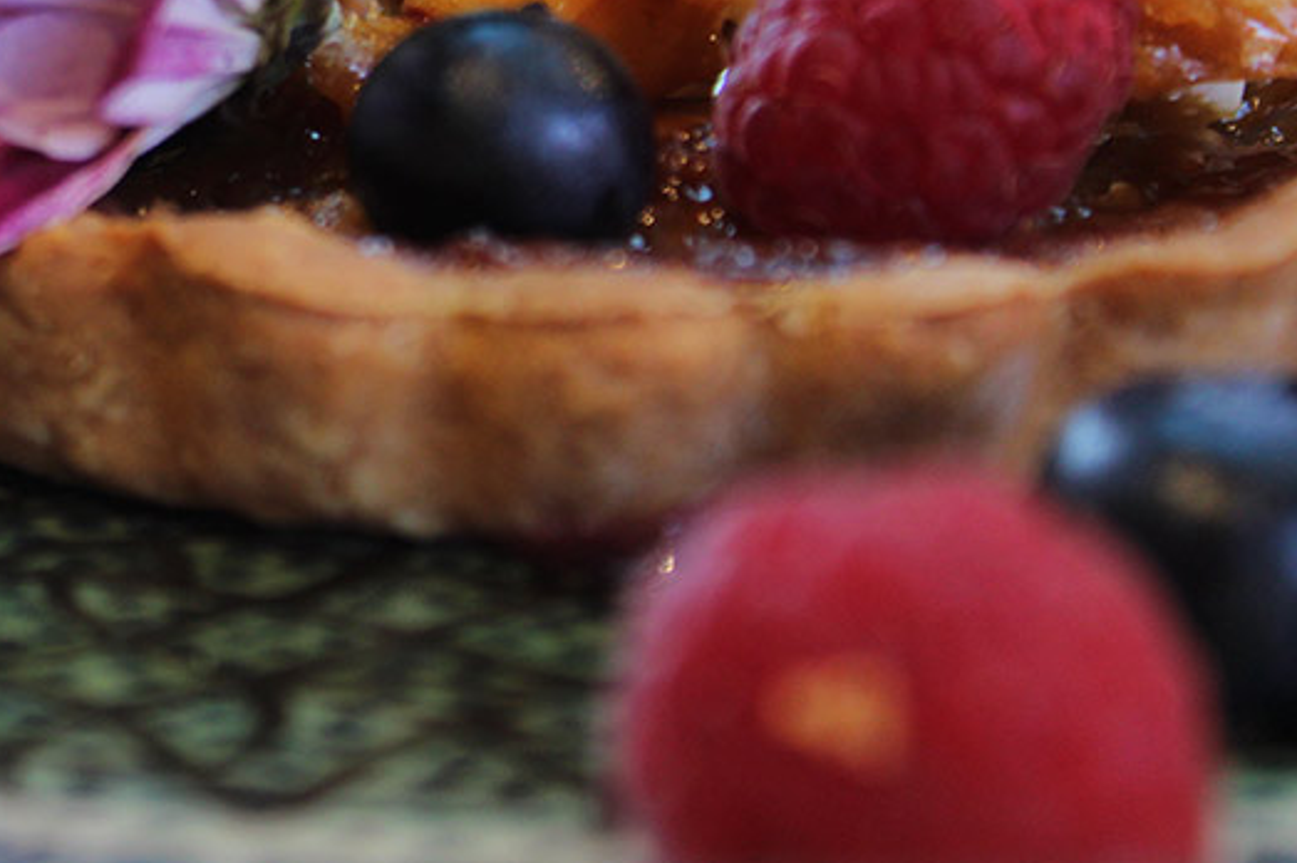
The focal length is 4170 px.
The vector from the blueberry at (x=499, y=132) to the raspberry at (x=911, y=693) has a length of 4.1 cm.
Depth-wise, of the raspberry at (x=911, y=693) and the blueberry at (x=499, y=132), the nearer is the raspberry.
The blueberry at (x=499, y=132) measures 1.3 cm across.
